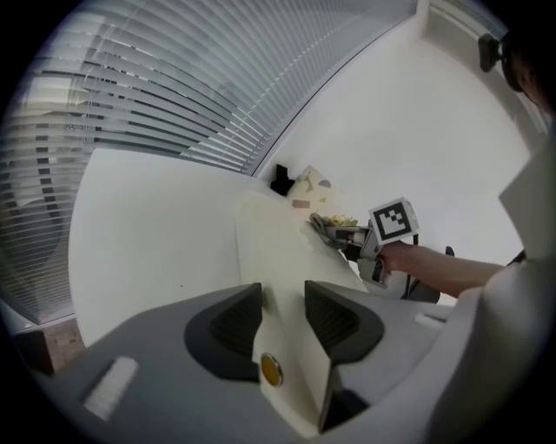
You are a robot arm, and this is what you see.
the spot at (368, 190) depth from viewpoint (cm)	56.4
the spot at (231, 278) / the spot at (368, 190) distance (cm)	68.9
camera distance the spot at (347, 153) minus the spot at (344, 302) (cm)	51.1
spatial distance the spot at (394, 164) to the spot at (347, 153) (cm)	24.3
real distance the spot at (343, 199) to the spot at (307, 182) (cm)	23.4
farther target (the spot at (307, 182), the spot at (231, 278))	spot at (307, 182)
the spot at (343, 199) camera range (cm)	62.3
the spot at (394, 164) distance from lens (cm)	48.5
